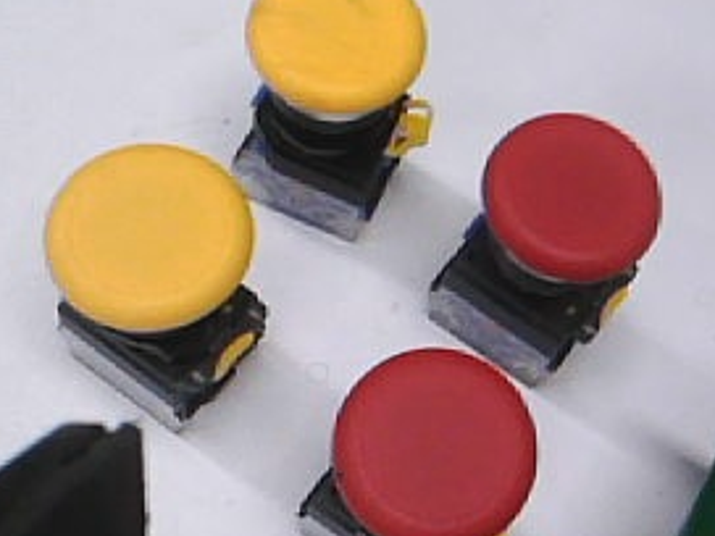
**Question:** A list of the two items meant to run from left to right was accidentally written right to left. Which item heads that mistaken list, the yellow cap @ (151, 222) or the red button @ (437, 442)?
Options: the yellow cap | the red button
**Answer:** the red button

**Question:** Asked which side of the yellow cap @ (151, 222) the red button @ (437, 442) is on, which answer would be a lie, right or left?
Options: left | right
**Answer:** left

